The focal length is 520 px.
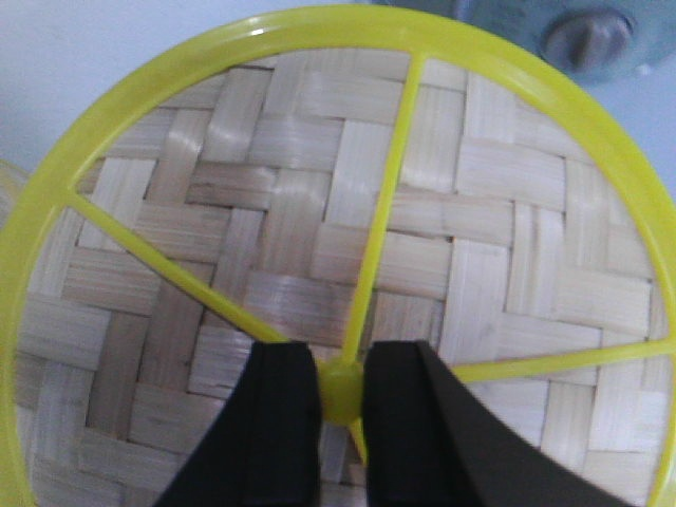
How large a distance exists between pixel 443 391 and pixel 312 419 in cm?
2.4

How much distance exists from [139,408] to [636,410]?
5.08 inches

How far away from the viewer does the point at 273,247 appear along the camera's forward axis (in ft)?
0.464

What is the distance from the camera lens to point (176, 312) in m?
0.138

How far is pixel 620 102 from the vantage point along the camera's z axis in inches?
13.91

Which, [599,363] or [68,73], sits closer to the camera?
[599,363]

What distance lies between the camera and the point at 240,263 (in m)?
0.141

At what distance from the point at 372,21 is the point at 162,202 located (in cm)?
8.4

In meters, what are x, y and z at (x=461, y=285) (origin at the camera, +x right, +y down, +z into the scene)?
(0.034, 0.012, 0.139)

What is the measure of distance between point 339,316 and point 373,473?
5.5 cm

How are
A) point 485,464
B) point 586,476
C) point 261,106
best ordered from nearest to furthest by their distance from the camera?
1. point 485,464
2. point 586,476
3. point 261,106

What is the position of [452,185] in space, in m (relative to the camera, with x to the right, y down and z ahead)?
(0.034, -0.016, 0.148)

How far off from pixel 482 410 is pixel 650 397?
8.0 cm

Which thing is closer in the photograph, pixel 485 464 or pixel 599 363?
pixel 485 464

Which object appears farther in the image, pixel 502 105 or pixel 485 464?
pixel 502 105

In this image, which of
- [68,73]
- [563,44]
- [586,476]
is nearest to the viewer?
[586,476]

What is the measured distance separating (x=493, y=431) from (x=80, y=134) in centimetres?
13.6

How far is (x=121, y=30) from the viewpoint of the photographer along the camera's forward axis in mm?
360

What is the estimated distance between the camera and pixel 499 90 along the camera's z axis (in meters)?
0.162

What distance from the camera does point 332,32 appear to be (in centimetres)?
16.2

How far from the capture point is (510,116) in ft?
0.523

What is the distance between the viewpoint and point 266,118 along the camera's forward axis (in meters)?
0.153

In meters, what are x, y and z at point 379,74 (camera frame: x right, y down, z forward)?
(0.014, -0.051, 0.160)
